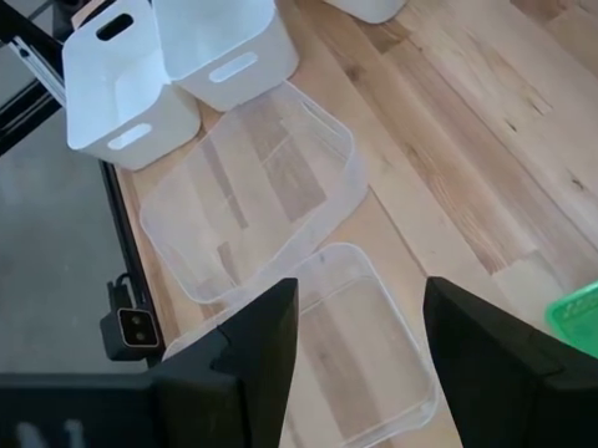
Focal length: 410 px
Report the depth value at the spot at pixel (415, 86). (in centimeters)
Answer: 41.6 cm.
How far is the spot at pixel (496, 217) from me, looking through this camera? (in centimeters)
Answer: 34.1 cm.
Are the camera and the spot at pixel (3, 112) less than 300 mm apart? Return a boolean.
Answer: False
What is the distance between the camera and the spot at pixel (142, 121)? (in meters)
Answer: 0.485 m.
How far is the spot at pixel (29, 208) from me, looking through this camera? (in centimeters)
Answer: 208.4 cm.
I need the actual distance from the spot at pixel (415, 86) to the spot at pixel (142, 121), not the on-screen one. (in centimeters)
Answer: 31.0 cm.
